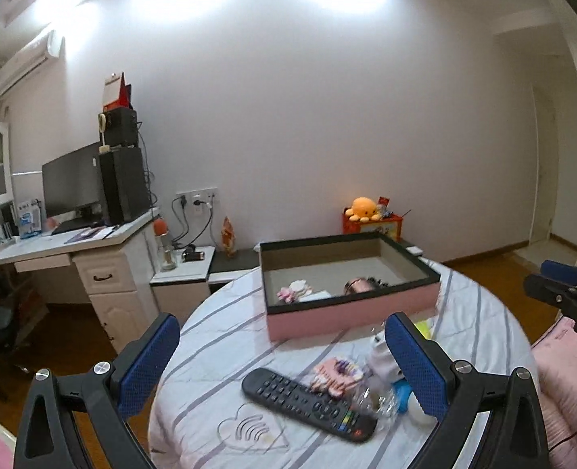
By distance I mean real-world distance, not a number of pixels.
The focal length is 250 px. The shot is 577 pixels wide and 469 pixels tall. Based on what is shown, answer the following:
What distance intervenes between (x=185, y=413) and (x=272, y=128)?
1367 mm

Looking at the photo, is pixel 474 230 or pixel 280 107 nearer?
pixel 280 107

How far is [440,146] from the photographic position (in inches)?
59.43

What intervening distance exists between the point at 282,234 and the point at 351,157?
0.64 meters

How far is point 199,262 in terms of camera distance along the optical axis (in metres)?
1.25

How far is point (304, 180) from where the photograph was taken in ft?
4.72

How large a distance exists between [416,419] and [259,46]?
1634mm

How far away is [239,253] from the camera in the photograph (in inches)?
56.27

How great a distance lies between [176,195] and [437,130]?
1.82m

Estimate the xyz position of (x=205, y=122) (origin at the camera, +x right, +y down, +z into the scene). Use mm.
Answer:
(-458, -633, 1240)

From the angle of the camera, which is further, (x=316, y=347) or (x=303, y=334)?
(x=303, y=334)

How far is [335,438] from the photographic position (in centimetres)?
17.4

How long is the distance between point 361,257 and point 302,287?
21.7 cm

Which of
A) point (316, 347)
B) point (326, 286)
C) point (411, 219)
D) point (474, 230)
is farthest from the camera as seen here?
point (474, 230)

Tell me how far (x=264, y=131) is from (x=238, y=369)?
128.5 centimetres

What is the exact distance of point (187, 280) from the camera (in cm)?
109.1

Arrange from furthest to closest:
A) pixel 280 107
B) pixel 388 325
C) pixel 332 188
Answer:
pixel 332 188, pixel 280 107, pixel 388 325

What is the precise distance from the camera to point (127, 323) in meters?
0.95

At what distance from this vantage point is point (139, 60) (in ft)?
3.38

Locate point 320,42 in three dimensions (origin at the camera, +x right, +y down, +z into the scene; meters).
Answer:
(0.207, -1.178, 1.184)

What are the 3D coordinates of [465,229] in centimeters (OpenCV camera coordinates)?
(154.3, -5.4, 177.0)

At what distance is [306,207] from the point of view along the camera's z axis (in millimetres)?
1490

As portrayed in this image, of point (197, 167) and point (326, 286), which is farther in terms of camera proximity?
point (197, 167)
